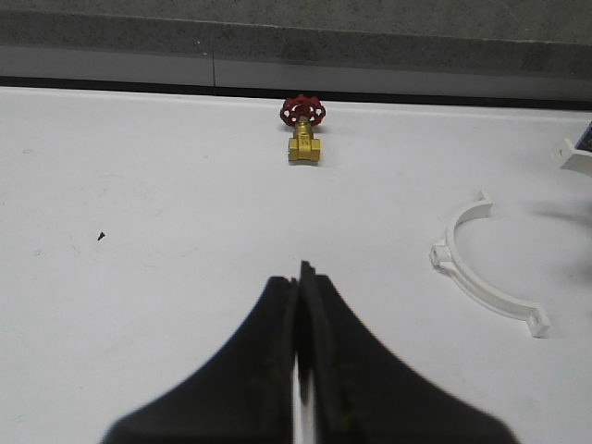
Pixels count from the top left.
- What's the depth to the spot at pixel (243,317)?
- 36.4 cm
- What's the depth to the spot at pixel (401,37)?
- 51.7 cm
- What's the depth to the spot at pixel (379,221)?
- 44.7 cm
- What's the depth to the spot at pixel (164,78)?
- 56.0 cm
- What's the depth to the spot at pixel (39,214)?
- 42.2 cm
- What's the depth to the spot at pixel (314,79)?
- 56.5 cm
